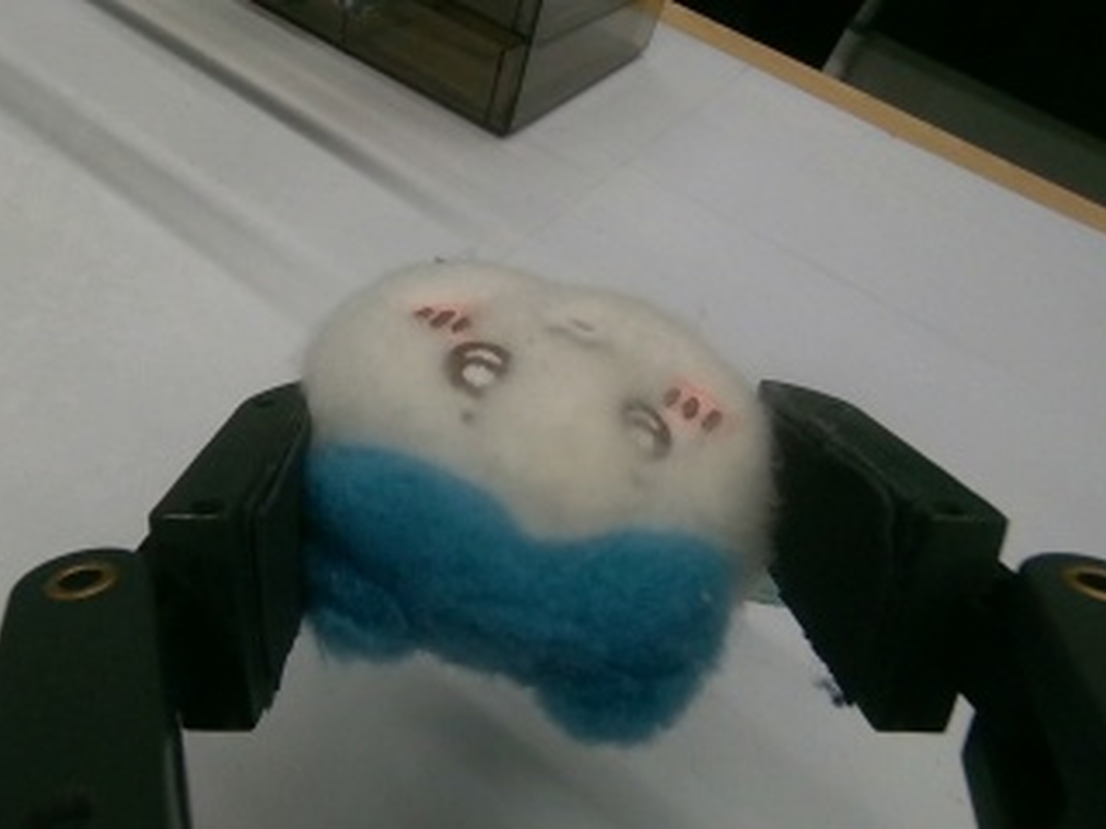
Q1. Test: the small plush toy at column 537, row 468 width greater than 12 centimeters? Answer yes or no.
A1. no

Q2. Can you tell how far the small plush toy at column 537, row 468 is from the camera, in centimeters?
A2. About 7.7 centimeters from the camera.

